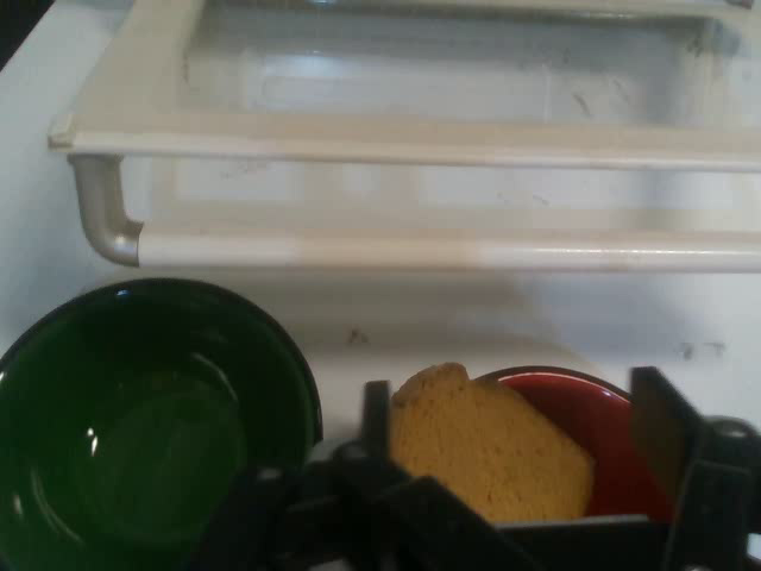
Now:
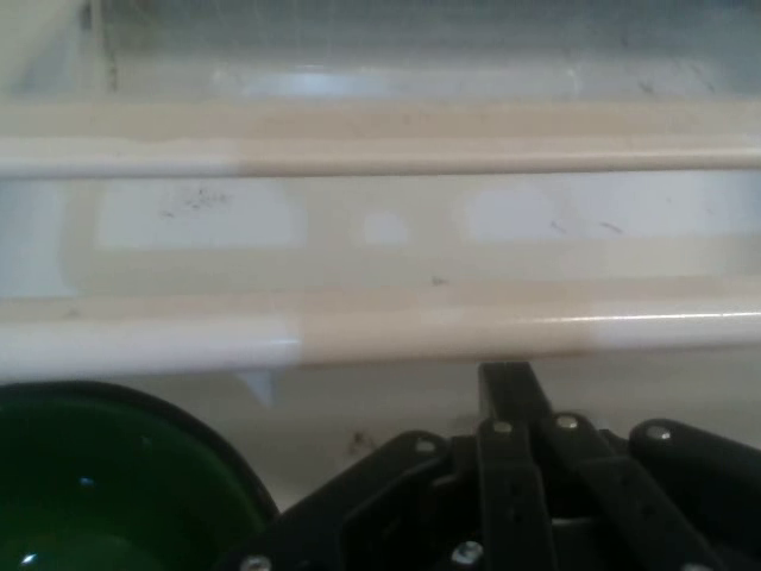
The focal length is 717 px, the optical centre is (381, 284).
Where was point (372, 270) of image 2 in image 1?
[369, 222]
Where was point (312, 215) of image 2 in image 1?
[327, 181]
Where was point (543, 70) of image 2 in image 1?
[503, 80]
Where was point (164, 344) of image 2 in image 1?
[255, 250]
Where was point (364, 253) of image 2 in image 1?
[363, 210]
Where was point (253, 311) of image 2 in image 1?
[303, 235]
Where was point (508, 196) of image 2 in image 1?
[469, 174]
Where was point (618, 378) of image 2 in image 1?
[533, 304]
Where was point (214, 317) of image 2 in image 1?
[282, 237]
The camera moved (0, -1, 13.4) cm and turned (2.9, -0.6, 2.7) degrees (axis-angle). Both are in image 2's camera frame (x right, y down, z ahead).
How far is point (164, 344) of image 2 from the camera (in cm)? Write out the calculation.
In image 1: (255, 250)
Lens distortion: small
Without the rotation = (255, 250) rotated by (-2.9, 0.6, -2.7) degrees = (262, 292)
Disparity in x = 262 − 164 = 98 px
Pixels from centre = 262 − 381 = -119 px
Depth = (focal length × move right − pixels from centre × move ahead) / disparity = (717 × 0 − (-119) × 13.4) / 98 = (0 − (-1594.6)) / 98 = 1594.6 / 98 = 16.3 cm
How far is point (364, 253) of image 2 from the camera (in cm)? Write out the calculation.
In image 1: (363, 210)
Lens distortion: small
Without the rotation = (363, 210) rotated by (-2.9, 0.6, -2.7) degrees = (368, 247)
Disparity in y = 247 − 253 = -6 px, too small to triangulate
Depth by eye ≈ 32.1 cm
